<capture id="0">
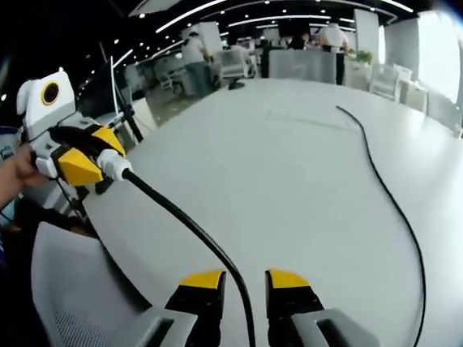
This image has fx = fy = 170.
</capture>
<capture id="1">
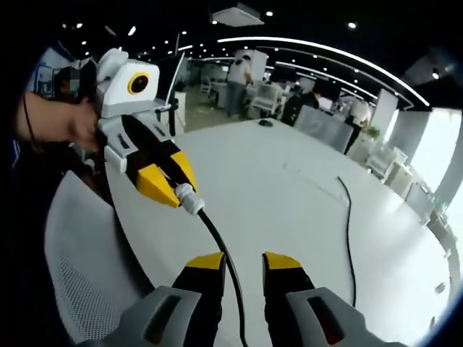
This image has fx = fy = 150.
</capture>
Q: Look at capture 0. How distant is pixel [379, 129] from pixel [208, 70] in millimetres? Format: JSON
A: {"estimate_mm": 3559}
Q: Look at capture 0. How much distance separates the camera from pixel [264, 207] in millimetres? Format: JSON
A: {"estimate_mm": 275}
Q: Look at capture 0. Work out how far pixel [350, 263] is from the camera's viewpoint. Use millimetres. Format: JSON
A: {"estimate_mm": 168}
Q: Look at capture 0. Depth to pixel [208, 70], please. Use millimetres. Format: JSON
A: {"estimate_mm": 3136}
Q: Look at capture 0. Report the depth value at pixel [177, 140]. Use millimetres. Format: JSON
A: {"estimate_mm": 537}
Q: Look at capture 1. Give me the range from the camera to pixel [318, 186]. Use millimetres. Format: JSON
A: {"estimate_mm": 525}
